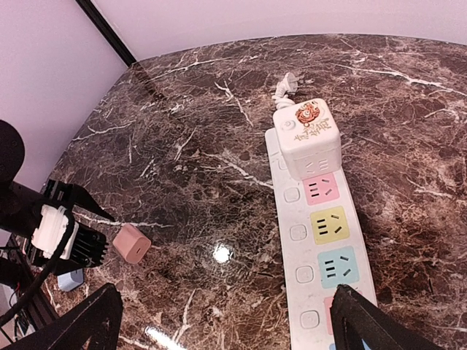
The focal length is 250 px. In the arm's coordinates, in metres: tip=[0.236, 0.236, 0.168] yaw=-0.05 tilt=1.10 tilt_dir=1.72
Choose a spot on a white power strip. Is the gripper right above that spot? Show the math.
White power strip: pixel (322, 238)
Spot straight below the gripper: (285, 315)
Gap right in the image: about 0.042 m
Gap up in the image: about 0.065 m
Image right, in the arm's axes = (cos(yaw), sin(yaw)) = (cos(-0.05), sin(-0.05)) = (0.999, -0.050)
Image up, in the arm's axes = (-sin(yaw), cos(yaw)) = (0.050, 0.999)
Move = gap right * image right + gap up * image up = 0.042 * (0.999, -0.050) + 0.065 * (0.050, 0.999) = (0.045, 0.063) m
Goal = tip + move = (0.236, 0.236) + (0.045, 0.063) = (0.281, 0.299) m
Distance to move = sqrt(0.045^2 + 0.063^2) = 0.077 m
Lined up (within 0.02 m)? 0.077 >= 0.02, so no
